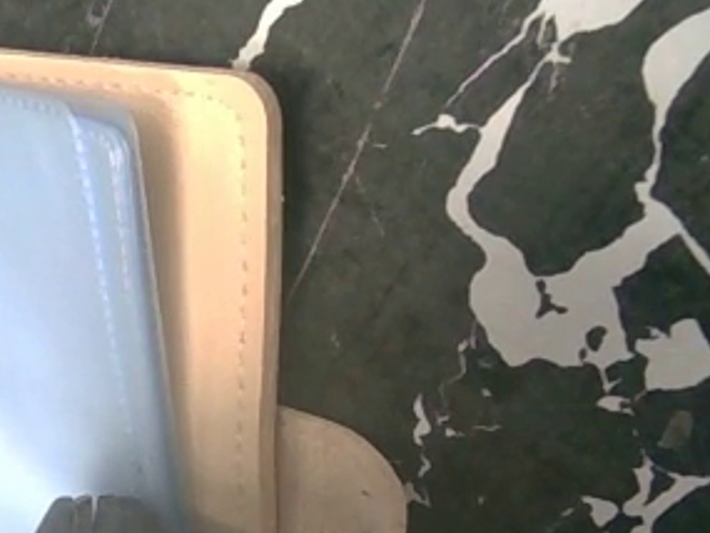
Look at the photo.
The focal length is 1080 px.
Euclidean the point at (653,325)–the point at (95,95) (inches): 3
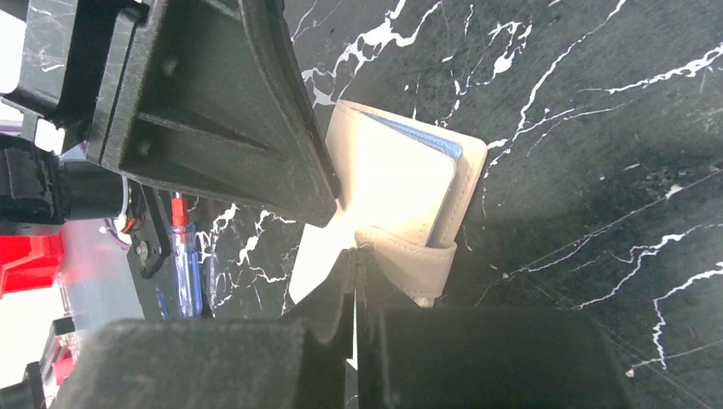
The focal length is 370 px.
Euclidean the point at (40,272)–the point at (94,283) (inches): 9
